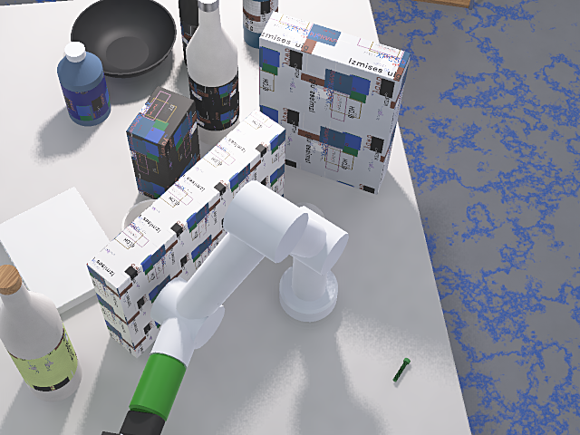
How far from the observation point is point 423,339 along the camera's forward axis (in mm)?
1381

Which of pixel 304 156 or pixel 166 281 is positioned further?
pixel 304 156

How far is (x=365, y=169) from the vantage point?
145.7 cm

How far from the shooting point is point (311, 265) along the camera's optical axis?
4.089 ft

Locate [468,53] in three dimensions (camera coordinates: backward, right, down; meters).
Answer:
(-2.668, 0.498, -0.455)

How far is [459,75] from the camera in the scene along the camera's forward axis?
2627 millimetres

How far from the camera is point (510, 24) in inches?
107.38

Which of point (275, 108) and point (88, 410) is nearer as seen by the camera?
point (88, 410)

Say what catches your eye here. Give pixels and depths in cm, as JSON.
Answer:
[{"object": "box", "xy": [163, 141], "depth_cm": 134.7}]

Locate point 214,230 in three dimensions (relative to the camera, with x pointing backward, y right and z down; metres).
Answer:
(-1.305, -0.103, 0.018)

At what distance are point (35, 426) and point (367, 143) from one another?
0.611 metres

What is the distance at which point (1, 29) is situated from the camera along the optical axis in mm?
1660

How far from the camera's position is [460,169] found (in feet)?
8.094

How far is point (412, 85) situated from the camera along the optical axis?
8.547ft

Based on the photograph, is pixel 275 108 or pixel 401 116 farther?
pixel 401 116

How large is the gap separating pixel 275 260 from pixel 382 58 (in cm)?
38.1

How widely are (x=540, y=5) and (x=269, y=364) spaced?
70.81 inches

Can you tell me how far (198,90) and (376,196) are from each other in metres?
0.322
